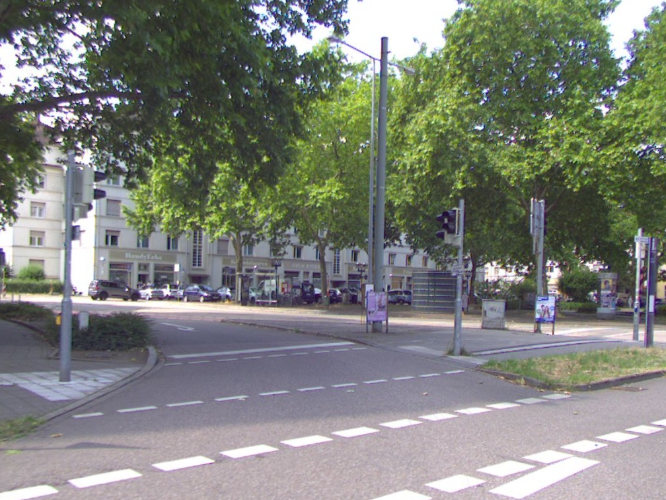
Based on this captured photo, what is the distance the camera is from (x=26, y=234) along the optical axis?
68.0 metres

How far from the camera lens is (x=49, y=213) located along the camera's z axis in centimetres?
6987

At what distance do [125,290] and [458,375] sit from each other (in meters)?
46.6

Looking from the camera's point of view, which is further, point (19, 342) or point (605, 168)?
point (605, 168)

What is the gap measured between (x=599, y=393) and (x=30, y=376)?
345 inches

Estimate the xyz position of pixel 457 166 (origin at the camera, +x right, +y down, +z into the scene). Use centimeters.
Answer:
(664, -427, 3625)

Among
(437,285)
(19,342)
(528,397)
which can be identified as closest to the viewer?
(528,397)

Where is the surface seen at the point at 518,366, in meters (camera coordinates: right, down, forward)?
(3.32, 2.03, 11.95)

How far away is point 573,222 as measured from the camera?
49.5m

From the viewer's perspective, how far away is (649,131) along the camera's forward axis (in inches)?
1347

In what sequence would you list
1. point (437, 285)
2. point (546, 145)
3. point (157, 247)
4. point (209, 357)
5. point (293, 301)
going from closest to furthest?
point (209, 357), point (546, 145), point (437, 285), point (293, 301), point (157, 247)

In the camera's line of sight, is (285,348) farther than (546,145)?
No

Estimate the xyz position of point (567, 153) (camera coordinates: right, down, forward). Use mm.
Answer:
(12041, -4775, 35204)

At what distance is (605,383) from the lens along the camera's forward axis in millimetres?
10964

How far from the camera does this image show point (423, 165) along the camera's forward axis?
127 feet

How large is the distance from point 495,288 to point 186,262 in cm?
3467

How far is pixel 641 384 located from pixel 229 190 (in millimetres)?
46920

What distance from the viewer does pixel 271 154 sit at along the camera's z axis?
2097 cm

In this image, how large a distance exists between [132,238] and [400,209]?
34193 mm

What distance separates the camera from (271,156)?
21027mm

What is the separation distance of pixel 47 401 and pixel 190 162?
49.8 feet

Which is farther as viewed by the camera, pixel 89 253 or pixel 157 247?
pixel 157 247

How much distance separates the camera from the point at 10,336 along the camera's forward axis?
18457 millimetres
